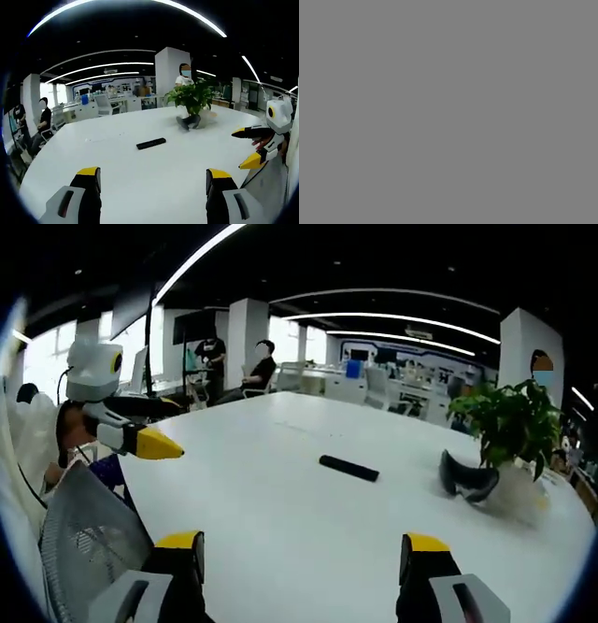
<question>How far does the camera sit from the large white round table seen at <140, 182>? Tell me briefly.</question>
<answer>Maybe 261 millimeters.</answer>
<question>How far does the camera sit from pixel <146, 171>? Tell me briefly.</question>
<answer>Maybe 309 millimeters.</answer>
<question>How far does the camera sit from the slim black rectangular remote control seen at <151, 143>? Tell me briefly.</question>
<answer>Maybe 460 millimeters.</answer>
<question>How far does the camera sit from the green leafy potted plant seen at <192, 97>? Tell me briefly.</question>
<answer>Maybe 609 millimeters.</answer>
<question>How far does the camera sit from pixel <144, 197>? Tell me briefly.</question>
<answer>Maybe 206 millimeters.</answer>
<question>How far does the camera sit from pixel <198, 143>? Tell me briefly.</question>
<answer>Maybe 445 millimeters.</answer>
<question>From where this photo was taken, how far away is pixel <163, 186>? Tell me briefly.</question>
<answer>Roughly 243 millimeters from the viewpoint.</answer>
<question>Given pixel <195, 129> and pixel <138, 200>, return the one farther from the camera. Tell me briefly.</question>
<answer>I think pixel <195, 129>.</answer>
